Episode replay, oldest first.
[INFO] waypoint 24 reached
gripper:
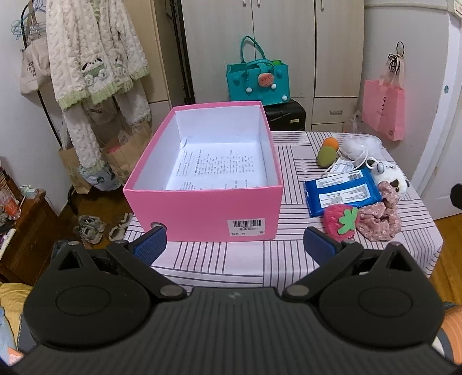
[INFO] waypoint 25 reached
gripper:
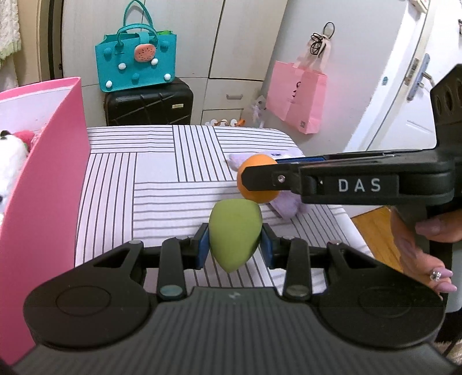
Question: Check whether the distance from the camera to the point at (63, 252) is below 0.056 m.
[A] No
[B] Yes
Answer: A

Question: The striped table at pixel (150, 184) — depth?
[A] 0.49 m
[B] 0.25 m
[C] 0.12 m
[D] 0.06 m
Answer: B

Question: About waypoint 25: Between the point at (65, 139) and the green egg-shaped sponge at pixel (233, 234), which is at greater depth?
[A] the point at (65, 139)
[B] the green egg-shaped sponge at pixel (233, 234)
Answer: A

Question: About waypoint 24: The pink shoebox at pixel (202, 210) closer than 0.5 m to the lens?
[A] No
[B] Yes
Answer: B

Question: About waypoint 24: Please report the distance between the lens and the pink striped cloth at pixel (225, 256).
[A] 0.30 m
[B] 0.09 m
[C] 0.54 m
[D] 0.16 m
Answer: A

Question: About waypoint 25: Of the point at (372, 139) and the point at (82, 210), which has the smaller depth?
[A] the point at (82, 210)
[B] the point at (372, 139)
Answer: A

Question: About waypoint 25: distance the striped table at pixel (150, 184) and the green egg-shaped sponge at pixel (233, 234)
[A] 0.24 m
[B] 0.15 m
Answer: B

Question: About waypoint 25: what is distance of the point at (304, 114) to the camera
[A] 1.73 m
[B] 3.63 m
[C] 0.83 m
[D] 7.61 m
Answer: C

